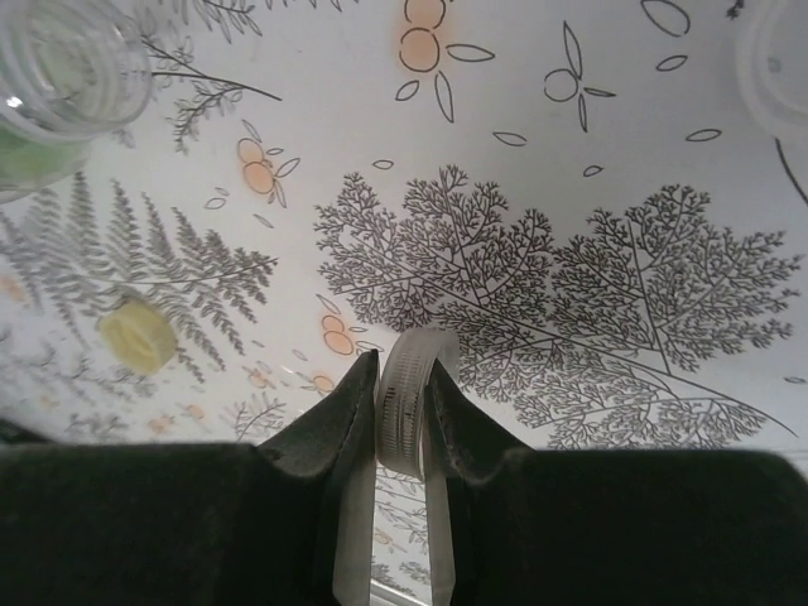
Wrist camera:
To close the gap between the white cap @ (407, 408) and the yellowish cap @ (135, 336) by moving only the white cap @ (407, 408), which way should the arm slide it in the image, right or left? left
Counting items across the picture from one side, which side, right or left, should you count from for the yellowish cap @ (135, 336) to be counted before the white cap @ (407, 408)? left
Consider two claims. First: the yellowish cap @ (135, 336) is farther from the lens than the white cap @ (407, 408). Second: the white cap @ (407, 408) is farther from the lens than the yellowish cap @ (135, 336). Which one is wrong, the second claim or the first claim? the second claim
